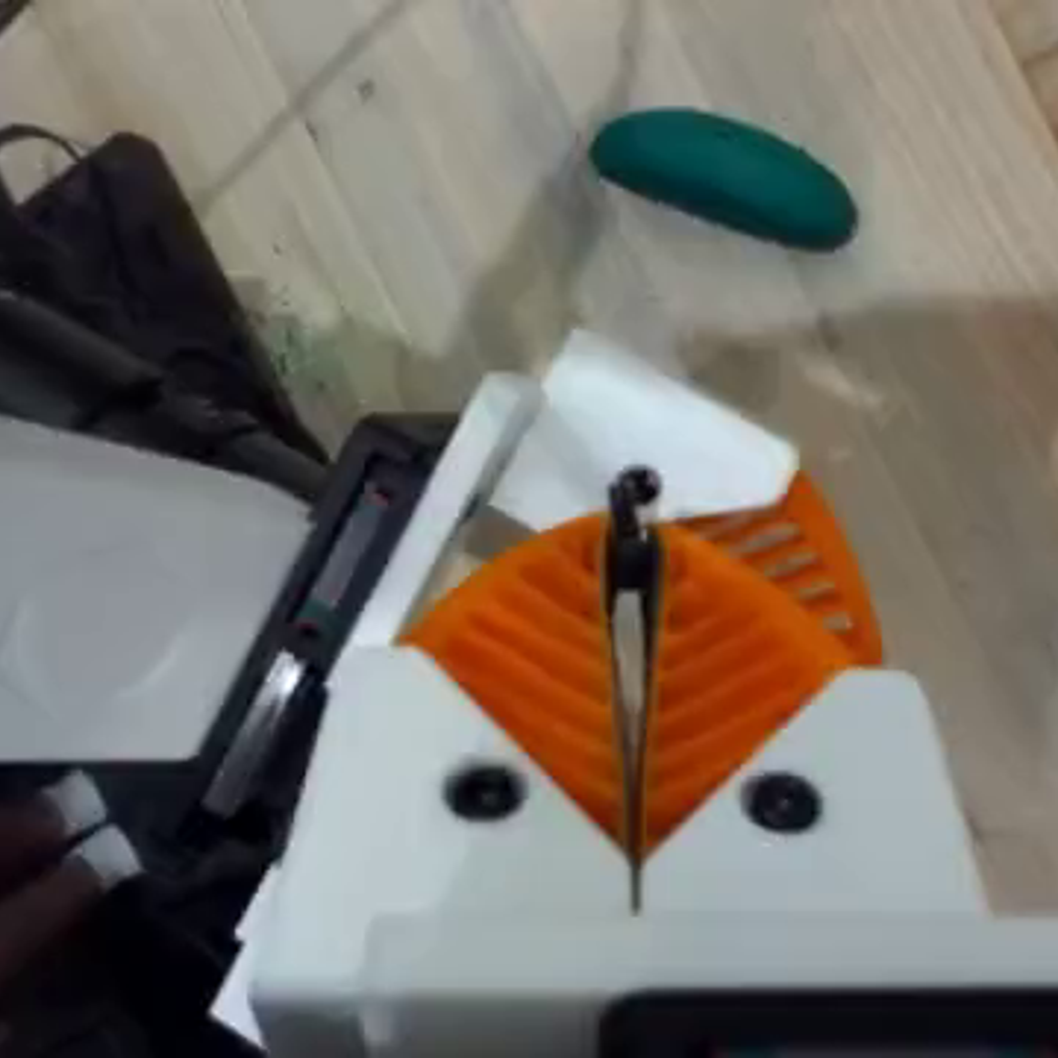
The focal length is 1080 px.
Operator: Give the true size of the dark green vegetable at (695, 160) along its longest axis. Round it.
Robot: Approximately 9 cm.
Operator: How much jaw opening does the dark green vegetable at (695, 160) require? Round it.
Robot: 3 cm, roughly.
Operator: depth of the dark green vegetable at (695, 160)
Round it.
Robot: Roughly 34 cm from the viewpoint.
